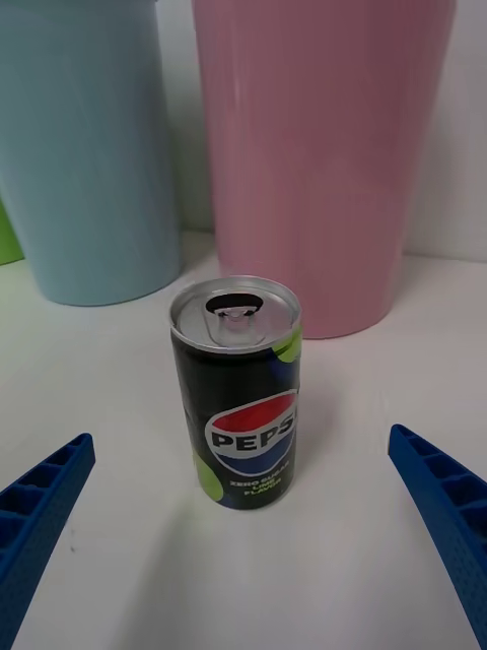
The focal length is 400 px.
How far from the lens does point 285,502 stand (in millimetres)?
198

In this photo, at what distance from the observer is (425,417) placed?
0.778 feet

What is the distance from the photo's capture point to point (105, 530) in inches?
7.46

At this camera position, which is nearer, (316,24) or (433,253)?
(316,24)

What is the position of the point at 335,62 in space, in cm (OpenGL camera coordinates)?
(4.9, 13.4, -19.9)

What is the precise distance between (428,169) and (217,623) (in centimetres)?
38.2

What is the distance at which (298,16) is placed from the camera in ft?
0.620

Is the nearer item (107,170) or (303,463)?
(303,463)

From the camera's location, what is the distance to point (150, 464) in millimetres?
219

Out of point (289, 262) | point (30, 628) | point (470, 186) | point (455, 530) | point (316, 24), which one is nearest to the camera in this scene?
point (455, 530)

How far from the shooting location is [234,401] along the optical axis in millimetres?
150

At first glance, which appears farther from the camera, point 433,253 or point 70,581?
point 433,253

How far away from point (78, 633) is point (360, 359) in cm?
22.1

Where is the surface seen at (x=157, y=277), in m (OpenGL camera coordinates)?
(-0.076, 0.047, -0.373)

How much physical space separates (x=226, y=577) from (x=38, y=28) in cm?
32.0

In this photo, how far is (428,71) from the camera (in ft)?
0.718

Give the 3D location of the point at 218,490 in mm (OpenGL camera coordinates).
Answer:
(-10, -76, -187)

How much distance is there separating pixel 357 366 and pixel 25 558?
230mm

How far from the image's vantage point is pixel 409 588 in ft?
0.536

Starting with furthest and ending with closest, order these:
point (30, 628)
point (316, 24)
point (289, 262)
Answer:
point (289, 262)
point (316, 24)
point (30, 628)

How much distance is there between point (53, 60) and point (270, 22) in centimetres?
14.7

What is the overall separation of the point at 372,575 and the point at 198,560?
76 mm

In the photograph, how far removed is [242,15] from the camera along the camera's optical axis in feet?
0.647
